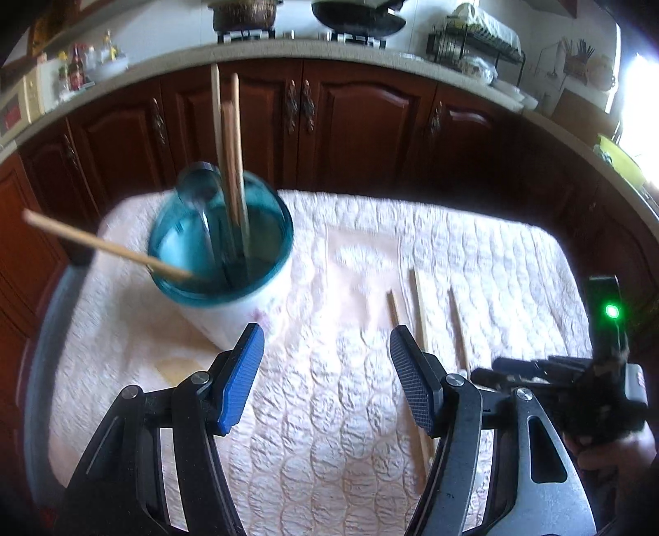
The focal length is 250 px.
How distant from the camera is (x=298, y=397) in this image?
218 mm

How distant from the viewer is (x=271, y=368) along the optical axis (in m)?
0.23

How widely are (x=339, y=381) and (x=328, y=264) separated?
145mm

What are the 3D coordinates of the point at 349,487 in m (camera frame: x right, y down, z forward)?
(0.020, 0.191, 0.163)

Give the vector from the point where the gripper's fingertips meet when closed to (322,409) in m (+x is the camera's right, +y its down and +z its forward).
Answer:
(-0.004, 0.095, 0.082)

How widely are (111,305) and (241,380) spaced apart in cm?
28.8

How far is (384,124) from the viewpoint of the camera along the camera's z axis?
66.4 cm

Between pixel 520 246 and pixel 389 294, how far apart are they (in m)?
0.27

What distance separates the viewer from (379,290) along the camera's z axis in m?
0.32

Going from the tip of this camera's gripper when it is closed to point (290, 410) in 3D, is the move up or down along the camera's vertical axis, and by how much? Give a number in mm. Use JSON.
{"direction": "down", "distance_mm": 94}

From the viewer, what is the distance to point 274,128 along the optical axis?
24.94 inches

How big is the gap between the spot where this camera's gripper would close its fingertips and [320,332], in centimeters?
14.1

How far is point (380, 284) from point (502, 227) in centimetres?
25.7

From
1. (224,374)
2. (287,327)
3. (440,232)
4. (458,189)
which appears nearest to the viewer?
(224,374)

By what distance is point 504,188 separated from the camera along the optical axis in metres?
0.80

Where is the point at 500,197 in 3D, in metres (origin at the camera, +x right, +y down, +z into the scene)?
(0.717, -0.300, 0.838)

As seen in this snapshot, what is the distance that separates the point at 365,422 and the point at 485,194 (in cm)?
106.0

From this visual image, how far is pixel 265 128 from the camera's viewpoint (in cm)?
62.9

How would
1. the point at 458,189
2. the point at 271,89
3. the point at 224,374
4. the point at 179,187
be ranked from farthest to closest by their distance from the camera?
the point at 458,189, the point at 271,89, the point at 179,187, the point at 224,374

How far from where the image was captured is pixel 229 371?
0.266ft

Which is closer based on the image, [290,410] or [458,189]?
[290,410]

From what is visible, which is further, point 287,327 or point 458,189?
point 458,189

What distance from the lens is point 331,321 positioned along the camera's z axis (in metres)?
0.28

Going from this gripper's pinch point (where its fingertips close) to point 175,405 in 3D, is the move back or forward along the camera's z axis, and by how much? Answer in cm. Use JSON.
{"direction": "back", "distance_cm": 7.1}

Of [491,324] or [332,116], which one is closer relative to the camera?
[491,324]

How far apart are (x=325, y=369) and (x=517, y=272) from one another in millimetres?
326

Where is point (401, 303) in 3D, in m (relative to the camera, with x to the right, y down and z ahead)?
(0.095, 0.042, 0.309)
